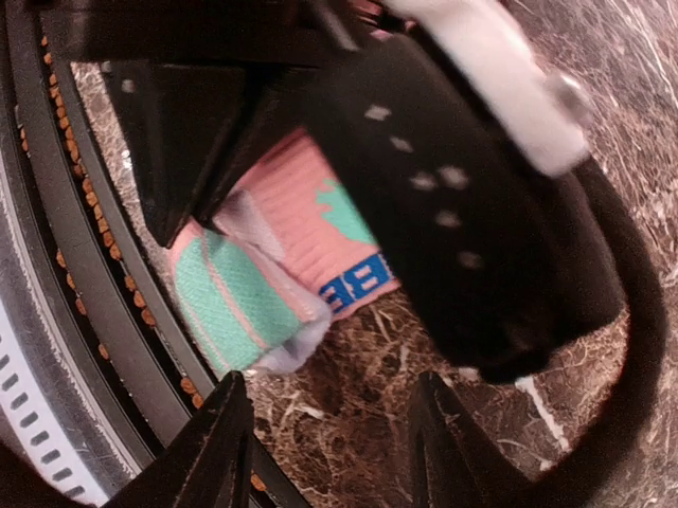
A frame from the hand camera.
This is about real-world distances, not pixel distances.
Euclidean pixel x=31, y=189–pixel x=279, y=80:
0.155 m
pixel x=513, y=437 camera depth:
0.139 m
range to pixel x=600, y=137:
0.152 m
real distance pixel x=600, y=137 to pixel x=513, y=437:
0.162 m
